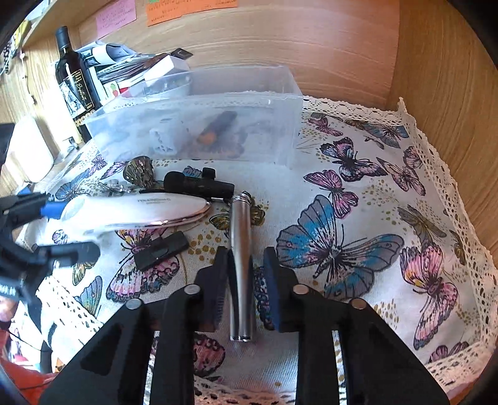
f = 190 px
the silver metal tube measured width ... 0.5 inches.
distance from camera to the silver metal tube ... 3.6 inches.
